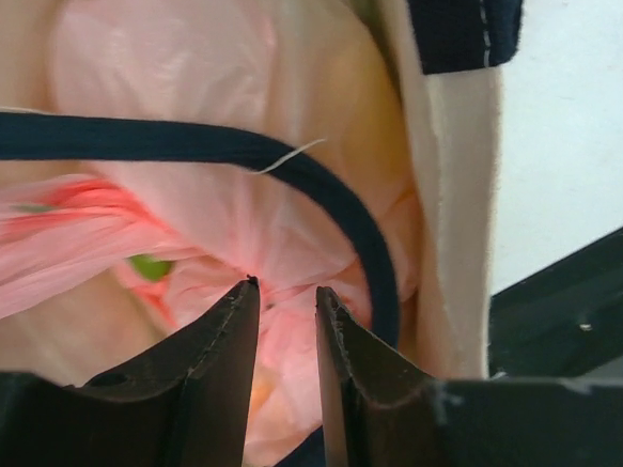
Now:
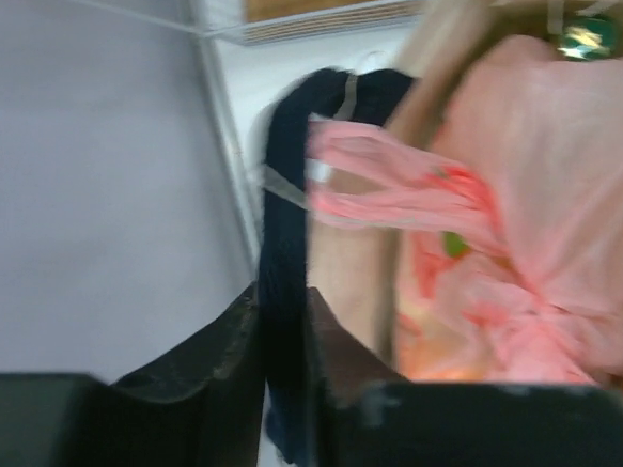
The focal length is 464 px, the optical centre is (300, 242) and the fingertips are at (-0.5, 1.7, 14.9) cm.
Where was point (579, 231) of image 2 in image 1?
[253, 200]
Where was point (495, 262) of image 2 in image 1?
[205, 264]
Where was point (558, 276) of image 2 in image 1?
[266, 258]
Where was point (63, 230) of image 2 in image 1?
out of view
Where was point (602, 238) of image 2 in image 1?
[279, 199]
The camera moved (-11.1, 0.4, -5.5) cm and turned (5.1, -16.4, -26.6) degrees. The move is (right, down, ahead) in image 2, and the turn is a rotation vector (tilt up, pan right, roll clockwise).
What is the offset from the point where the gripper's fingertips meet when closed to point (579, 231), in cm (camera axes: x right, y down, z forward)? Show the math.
In image 1: (253, 200)
Lens distortion: small
With the camera's turn undone = (253, 200) rotated by (-5.1, 16.4, 26.6) degrees = (397, 254)
Parallax in x = 397 - 579 = -182 px
Pixels from centre = 397 - 300 = 97 px
Depth = (focal length * move right - pixels from centre * move ahead) / parallax = (464 * (-11.1) - 97 * (-5.5)) / (-182) = (-5150.4 - (-533.5)) / (-182) = -4616.9 / (-182) = 25.4 cm
Right of the camera = (x - centre x) * depth / focal length = (579 - 300) * 25.4 / 464 = 15.3 cm
Down from the camera = (y - centre y) * depth / focal length = (231 - 242) * 25.4 / 464 = -0.6 cm
Offset = (right, down, depth) - fingertips = (15.3, -0.6, 25.4) - (-0.5, 1.7, 14.9) = (15.8, -2.3, 10.5) cm
Is that point where the fingertips would close? no
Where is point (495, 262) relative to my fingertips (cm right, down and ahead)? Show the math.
In image 1: (205, 264)
Lens distortion: small
With the camera's turn undone = (205, 264) rotated by (-5.1, 16.4, 26.6) degrees = (325, 289)
Parallax in x = 325 - 495 = -170 px
Pixels from centre = 325 - 300 = 25 px
Depth = (focal length * move right - pixels from centre * move ahead) / parallax = (464 * (-11.1) - 25 * (-5.5)) / (-170) = (-5150.4 - (-137.5)) / (-170) = -5012.9 / (-170) = 29.5 cm
Right of the camera = (x - centre x) * depth / focal length = (495 - 300) * 29.5 / 464 = 12.4 cm
Down from the camera = (y - centre y) * depth / focal length = (262 - 242) * 29.5 / 464 = 1.3 cm
Offset = (right, down, depth) - fingertips = (12.4, 1.3, 29.5) - (-0.5, 1.7, 14.9) = (12.9, -0.4, 14.6) cm
Is that point where the fingertips would close? no
